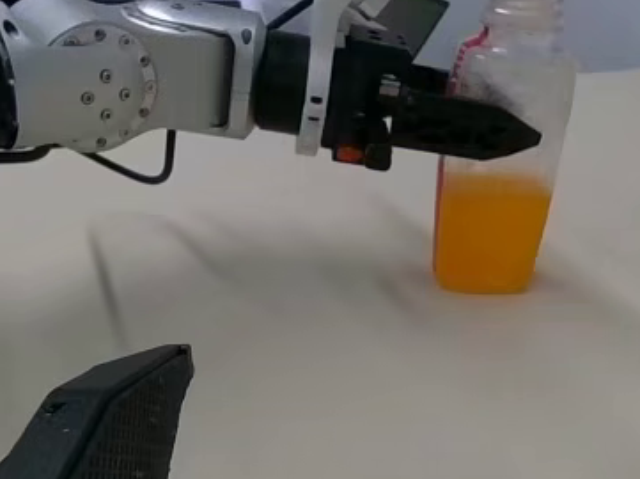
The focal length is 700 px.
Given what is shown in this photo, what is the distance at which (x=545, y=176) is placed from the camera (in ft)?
1.181

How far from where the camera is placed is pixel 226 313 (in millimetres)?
357

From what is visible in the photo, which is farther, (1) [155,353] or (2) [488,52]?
(2) [488,52]

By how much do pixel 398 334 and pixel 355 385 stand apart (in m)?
0.046

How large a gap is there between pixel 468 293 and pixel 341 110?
12.3 centimetres

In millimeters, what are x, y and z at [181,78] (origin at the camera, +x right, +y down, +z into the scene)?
(-66, -77, 349)

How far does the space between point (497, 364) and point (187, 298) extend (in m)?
0.162

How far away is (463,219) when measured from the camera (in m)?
0.367

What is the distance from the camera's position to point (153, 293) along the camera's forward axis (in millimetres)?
372

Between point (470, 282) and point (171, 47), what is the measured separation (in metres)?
0.196

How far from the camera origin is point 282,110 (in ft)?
1.187

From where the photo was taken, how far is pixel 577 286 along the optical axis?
39.4cm

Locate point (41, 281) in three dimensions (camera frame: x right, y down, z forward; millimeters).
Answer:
(-147, 23, 378)

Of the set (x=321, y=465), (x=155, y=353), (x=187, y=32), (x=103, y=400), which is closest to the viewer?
(x=103, y=400)

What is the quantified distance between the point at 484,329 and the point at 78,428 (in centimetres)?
30.6

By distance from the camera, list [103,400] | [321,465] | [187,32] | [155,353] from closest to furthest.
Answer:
[103,400] < [155,353] < [321,465] < [187,32]

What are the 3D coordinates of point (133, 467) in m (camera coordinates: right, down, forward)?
(-0.021, 0.026, 0.079)

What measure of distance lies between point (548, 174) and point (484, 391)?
0.404 ft

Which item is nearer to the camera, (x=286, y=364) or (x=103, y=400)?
(x=103, y=400)

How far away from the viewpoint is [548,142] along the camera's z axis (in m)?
0.352

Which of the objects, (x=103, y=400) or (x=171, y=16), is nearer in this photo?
(x=103, y=400)

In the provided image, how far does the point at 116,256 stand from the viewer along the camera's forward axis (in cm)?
40.4

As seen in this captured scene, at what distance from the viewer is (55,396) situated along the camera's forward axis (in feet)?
0.248
